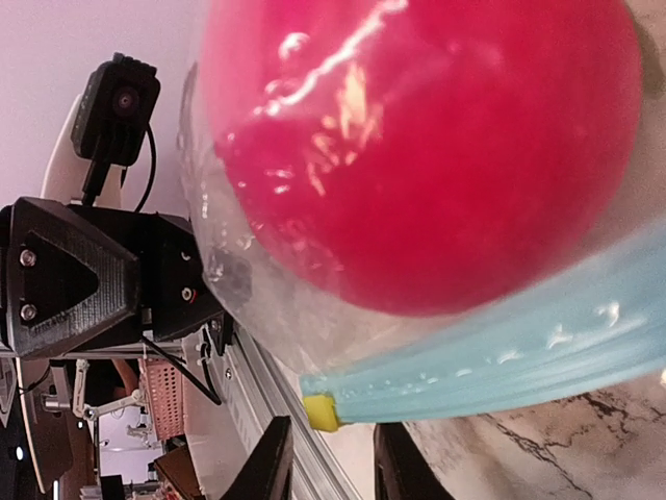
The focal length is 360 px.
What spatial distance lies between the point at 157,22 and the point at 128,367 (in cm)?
122.3

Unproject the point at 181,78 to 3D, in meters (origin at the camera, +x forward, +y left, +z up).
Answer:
(0.456, 0.210, 0.246)

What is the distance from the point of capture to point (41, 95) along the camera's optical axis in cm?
37.2

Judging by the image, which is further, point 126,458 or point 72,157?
point 126,458

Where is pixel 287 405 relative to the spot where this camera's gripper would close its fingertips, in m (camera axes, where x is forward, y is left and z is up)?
(0.108, 0.025, -0.045)

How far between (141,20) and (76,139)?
1.328ft

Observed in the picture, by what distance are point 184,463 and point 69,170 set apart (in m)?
1.330

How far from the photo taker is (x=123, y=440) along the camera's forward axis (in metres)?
3.005

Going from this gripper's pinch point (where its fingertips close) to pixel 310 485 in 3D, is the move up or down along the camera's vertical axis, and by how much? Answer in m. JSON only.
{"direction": "down", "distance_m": 0.085}

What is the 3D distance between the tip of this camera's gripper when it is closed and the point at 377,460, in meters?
0.016

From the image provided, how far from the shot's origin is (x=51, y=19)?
0.335 meters

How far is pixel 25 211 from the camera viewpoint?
0.357 feet

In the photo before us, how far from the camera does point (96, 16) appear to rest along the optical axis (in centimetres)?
36.7

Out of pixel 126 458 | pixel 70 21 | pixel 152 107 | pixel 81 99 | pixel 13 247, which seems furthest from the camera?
pixel 126 458

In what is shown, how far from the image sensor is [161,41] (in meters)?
0.424

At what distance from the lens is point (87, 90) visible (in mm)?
137

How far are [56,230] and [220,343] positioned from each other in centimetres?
23.1

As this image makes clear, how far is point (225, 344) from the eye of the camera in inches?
12.44

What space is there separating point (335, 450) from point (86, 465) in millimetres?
4060

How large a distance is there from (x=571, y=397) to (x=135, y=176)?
1.866 ft

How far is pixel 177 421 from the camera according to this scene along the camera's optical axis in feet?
2.489

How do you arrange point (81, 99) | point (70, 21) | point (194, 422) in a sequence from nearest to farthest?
1. point (81, 99)
2. point (70, 21)
3. point (194, 422)

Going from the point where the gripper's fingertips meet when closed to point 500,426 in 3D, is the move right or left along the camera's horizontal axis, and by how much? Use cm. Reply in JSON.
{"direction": "right", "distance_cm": 4.5}

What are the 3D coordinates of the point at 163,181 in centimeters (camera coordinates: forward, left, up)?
(51.8, 25.3, 10.2)

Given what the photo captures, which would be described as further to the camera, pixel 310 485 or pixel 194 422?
pixel 194 422

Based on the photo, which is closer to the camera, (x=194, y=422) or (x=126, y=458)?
(x=194, y=422)

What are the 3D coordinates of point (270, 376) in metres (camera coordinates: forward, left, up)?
(0.228, 0.037, -0.087)
